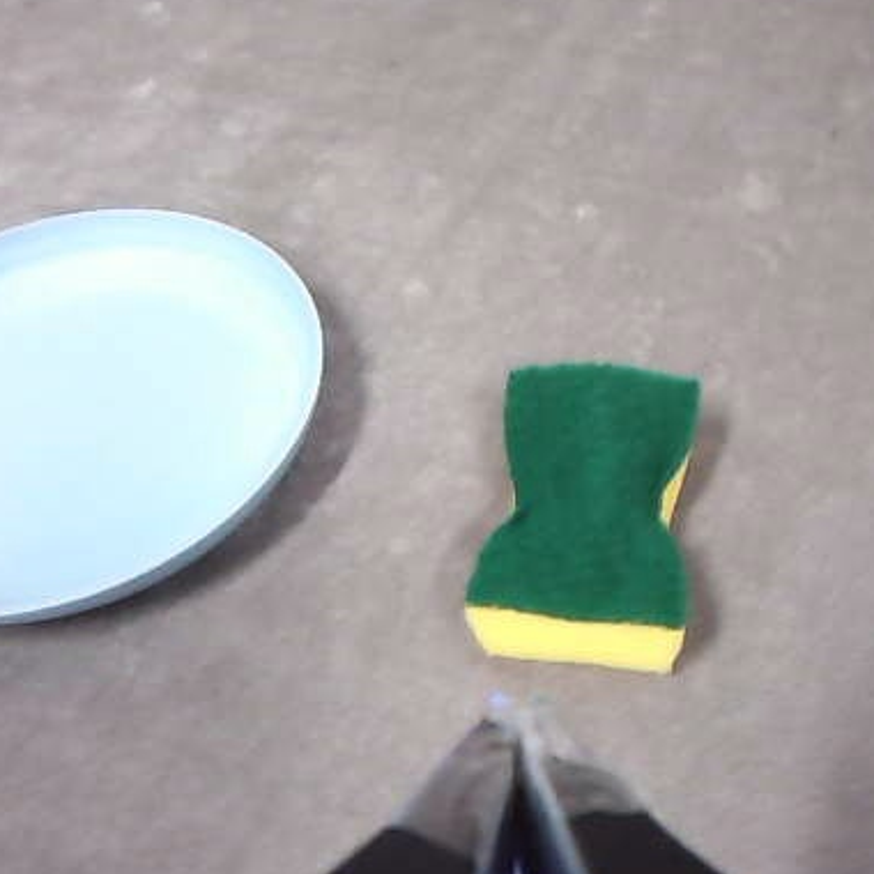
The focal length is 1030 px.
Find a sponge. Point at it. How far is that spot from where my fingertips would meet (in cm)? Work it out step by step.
Where the fingertips would meet: at (518, 733), depth ≈ 13.4 cm
Sponge: at (580, 576), depth ≈ 31.4 cm
Forward = object depth − fingertip depth = 31.4 − 13.4 = 18.0 cm
Right of the fingertips ≈ 1.9 cm
Down from the fingertips ≈ -1.3 cm
Total distance = √(forward² + right² + down²) = √(18.0² + 1.9² + (-1.3)²) = 18.1 cm
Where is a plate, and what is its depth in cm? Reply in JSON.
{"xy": [49, 419], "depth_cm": 40.1}
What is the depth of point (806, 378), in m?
0.399
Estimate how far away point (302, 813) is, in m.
0.312
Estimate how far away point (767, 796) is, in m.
0.306
